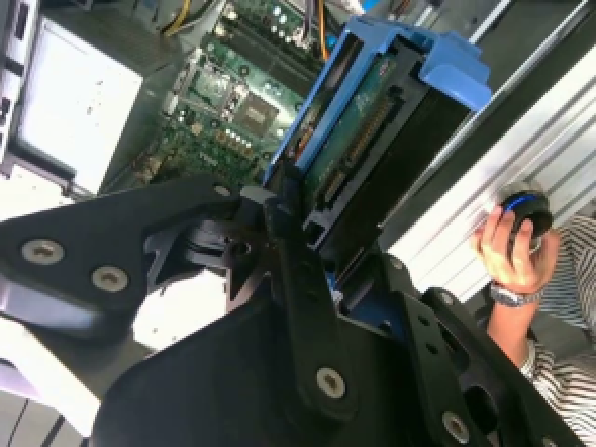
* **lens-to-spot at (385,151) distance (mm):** 114
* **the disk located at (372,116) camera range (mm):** 112
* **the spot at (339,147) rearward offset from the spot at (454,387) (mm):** 50
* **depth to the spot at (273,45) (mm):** 389
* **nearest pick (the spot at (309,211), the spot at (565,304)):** spot at (309,211)
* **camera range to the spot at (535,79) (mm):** 264
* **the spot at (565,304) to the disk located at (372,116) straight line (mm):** 910
